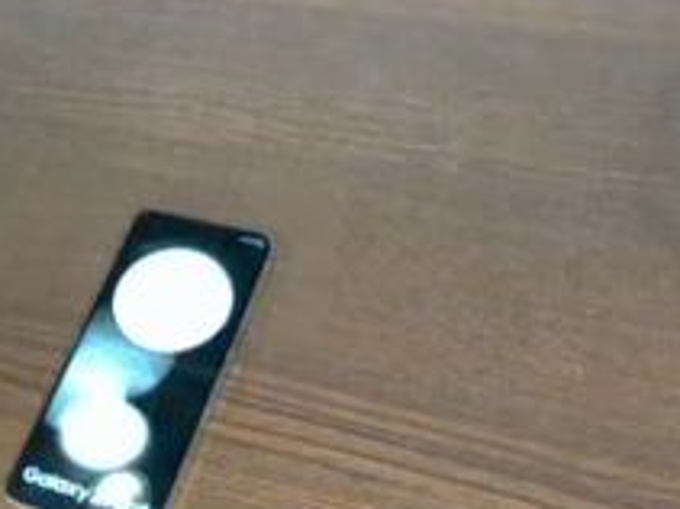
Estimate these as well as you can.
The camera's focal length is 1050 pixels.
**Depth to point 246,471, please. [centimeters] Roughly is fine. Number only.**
45

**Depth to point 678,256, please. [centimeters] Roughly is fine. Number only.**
52

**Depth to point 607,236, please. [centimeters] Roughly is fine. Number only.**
52

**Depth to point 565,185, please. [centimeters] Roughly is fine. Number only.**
54

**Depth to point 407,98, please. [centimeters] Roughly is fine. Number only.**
58

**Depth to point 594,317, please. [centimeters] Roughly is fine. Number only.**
50

